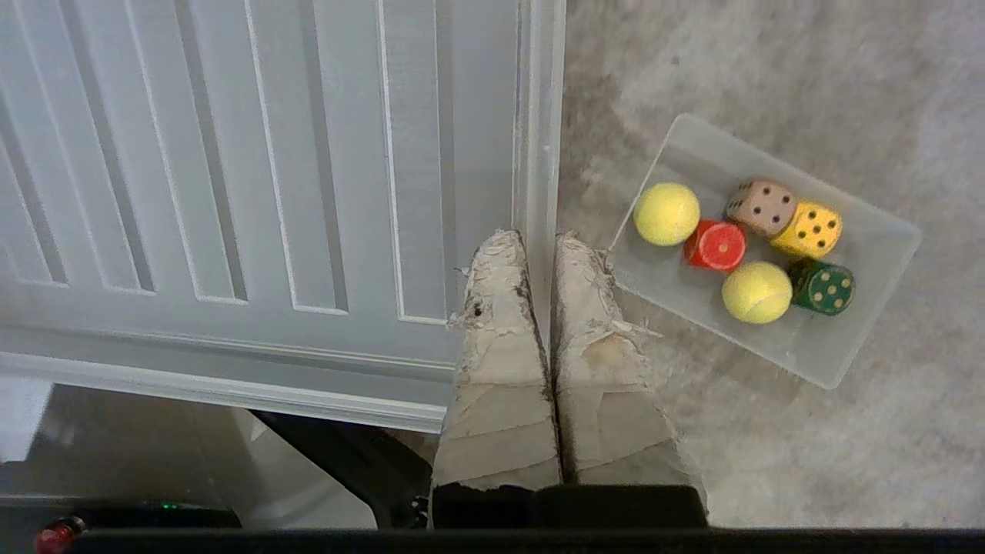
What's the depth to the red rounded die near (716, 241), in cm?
The red rounded die near (716, 241) sits about 50.3 cm away.
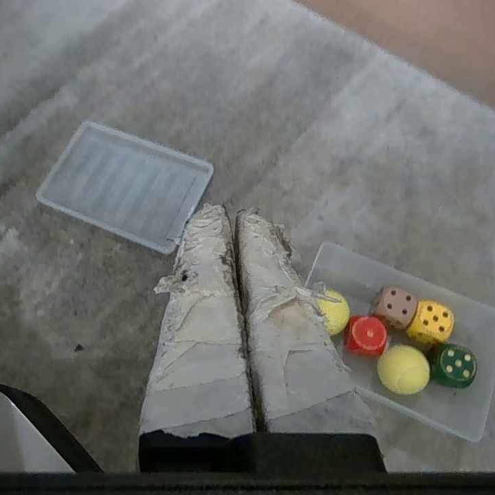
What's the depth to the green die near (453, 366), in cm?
The green die near (453, 366) sits about 58.9 cm away.
